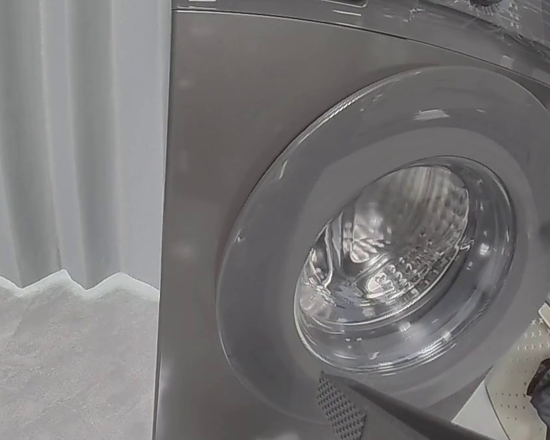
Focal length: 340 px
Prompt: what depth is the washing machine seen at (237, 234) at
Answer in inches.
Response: 12.7 inches

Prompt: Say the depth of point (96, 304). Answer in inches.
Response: 34.9 inches

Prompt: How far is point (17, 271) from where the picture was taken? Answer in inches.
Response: 32.0 inches

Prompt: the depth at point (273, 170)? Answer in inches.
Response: 12.0 inches

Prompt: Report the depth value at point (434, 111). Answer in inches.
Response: 13.0 inches

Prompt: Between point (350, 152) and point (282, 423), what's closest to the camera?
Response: point (350, 152)

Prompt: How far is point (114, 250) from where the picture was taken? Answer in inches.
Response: 36.9 inches

